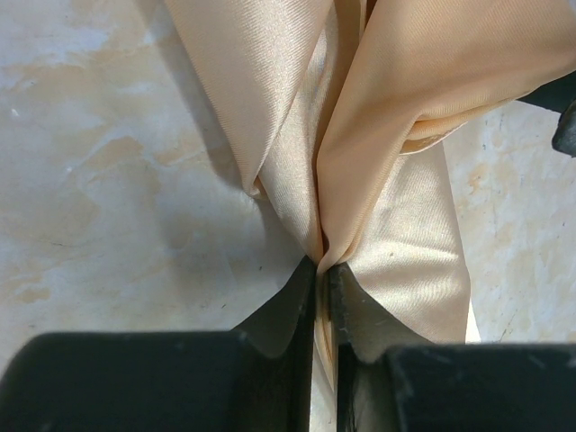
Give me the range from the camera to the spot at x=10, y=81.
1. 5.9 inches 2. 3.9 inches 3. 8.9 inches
2
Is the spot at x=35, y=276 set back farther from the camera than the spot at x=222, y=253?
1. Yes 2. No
2
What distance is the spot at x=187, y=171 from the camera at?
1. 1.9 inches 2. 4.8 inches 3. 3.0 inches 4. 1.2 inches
2
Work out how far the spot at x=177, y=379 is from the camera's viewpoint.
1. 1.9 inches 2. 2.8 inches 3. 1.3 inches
3
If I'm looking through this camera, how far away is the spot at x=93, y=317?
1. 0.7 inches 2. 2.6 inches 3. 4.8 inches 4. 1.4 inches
3
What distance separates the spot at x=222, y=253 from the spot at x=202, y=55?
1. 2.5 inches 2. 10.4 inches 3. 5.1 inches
1
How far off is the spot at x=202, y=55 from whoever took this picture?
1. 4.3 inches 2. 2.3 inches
1
